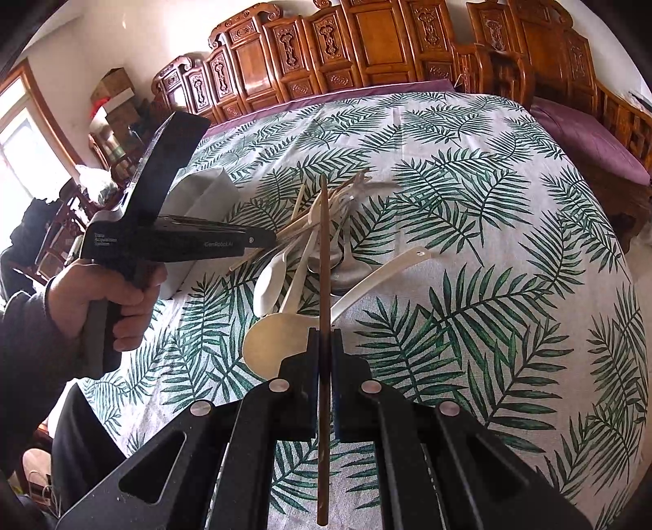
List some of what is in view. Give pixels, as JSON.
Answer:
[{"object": "single dark chopstick", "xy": [323, 244]}]

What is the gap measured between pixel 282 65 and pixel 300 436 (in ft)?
4.84

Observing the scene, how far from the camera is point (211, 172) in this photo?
0.35 metres

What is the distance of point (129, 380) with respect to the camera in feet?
0.72

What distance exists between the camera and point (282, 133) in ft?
1.58

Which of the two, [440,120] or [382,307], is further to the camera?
[440,120]

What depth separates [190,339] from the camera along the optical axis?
0.23 metres

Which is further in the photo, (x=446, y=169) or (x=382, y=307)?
(x=446, y=169)

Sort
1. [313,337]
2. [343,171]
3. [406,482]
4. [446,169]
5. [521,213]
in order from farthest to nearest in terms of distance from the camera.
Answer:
[343,171] → [446,169] → [521,213] → [313,337] → [406,482]

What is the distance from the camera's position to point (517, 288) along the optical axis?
0.535 ft

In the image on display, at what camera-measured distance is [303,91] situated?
1.05 meters

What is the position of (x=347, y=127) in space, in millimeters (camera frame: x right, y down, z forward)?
(43, -275, 409)

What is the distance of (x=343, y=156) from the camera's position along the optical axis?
0.34 metres

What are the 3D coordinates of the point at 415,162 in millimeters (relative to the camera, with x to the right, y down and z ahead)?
(119, -149, 292)

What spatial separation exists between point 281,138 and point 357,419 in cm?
52.1

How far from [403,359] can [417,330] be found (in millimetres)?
24

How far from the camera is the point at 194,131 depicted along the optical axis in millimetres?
130

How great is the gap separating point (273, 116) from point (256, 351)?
665 millimetres
